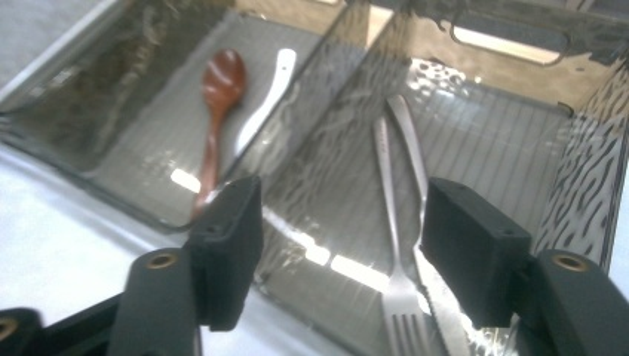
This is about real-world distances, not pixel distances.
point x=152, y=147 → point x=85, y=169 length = 0.054 metres
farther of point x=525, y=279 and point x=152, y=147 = point x=152, y=147
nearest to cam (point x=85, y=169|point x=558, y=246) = point x=558, y=246
